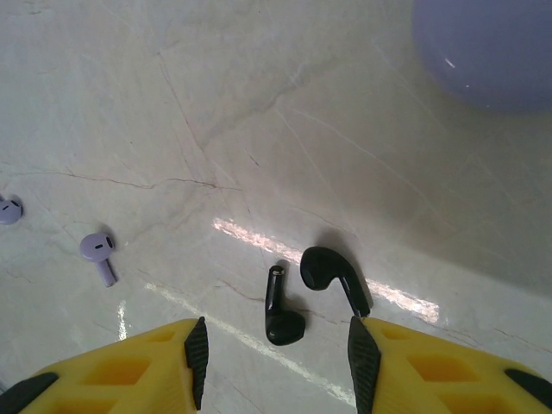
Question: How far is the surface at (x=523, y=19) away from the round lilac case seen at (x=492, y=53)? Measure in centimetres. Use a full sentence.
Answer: The direct distance between the surface at (x=523, y=19) and the round lilac case seen at (x=492, y=53) works out to 0.7 cm.

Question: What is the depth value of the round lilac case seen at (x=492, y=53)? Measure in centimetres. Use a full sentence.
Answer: The camera is separated from the round lilac case seen at (x=492, y=53) by 7.3 cm.

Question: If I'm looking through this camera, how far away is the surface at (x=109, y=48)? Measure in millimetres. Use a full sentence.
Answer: The z-distance from the camera to the surface at (x=109, y=48) is 149 mm.

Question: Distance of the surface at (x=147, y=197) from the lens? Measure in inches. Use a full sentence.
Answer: Measured from the camera, the surface at (x=147, y=197) is 6.5 in away.

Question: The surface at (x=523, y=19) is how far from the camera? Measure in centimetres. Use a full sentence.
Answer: Seen from the camera, the surface at (x=523, y=19) lies at a depth of 6.9 cm.

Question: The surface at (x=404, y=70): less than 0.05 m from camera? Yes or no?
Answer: No.

